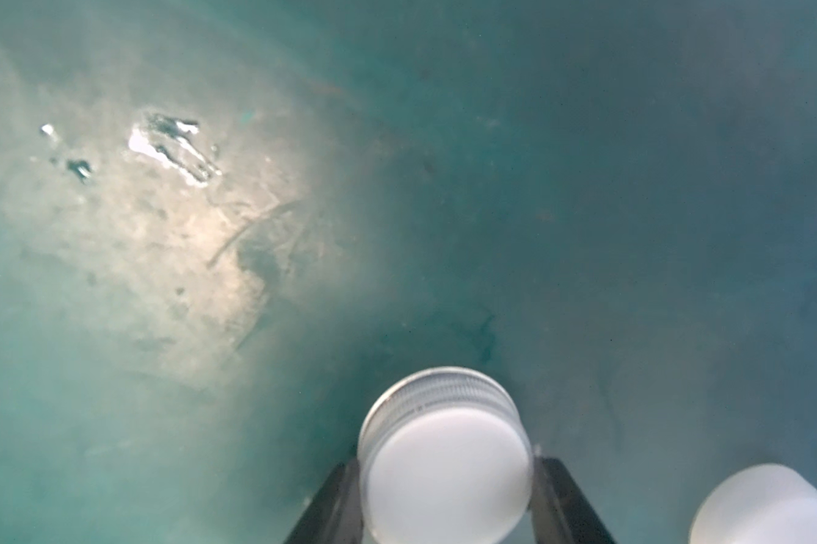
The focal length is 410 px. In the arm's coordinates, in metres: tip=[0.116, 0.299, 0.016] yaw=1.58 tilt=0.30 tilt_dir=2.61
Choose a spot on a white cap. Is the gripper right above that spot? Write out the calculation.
White cap: at (446, 500)
Spot straight below the gripper: (436, 488)
Offset right in the image ≈ 0.001 m
Offset up in the image ≈ 0.003 m
Image right, in the arm's axes = (cos(yaw), sin(yaw)) = (cos(1.58), sin(1.58)) = (-0.009, 1.000)
Image up, in the arm's axes = (-sin(yaw), cos(yaw)) = (-1.000, -0.009)
Move = offset right × image right + offset up × image up = 0.001 × (-0.009, 1.000) + 0.003 × (-1.000, -0.009) = (-0.003, 0.001) m
New position = tip + move = (0.116, 0.299) + (-0.003, 0.001) = (0.113, 0.300) m
Distance to move = √((-0.003)² + 0.001²) = 0.003 m
Lined up (within 0.02 m)? 0.003 < 0.02, so yes
